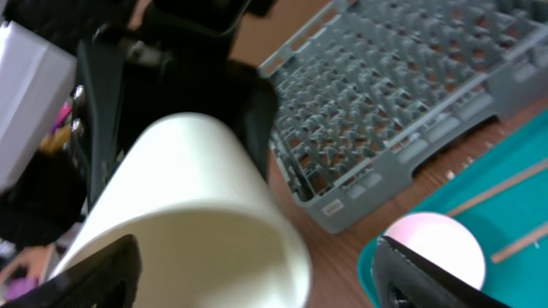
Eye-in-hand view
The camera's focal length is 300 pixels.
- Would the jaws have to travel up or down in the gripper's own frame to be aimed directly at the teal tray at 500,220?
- down
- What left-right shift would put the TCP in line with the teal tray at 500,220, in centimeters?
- right by 31.7 centimeters
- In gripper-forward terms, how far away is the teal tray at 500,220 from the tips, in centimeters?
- 23.3 centimeters
